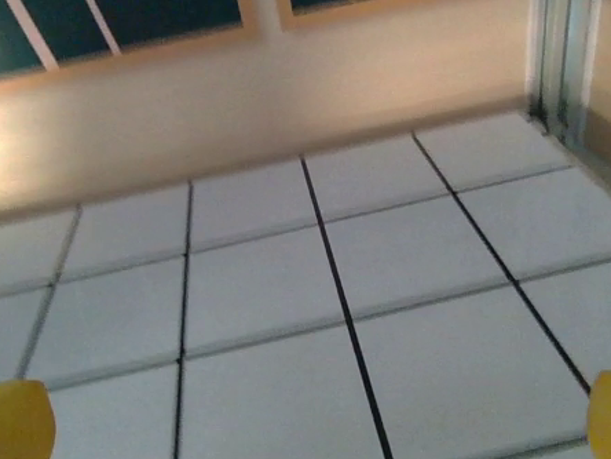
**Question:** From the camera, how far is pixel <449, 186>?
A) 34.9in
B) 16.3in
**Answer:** B

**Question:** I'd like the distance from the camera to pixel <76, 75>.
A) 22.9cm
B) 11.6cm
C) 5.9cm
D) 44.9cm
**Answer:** D

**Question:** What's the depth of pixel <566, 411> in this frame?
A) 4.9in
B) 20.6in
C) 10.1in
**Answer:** C

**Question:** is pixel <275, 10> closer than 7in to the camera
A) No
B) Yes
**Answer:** A

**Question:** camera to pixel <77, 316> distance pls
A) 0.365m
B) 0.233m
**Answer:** A

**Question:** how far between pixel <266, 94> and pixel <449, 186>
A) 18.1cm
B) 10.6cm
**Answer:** A

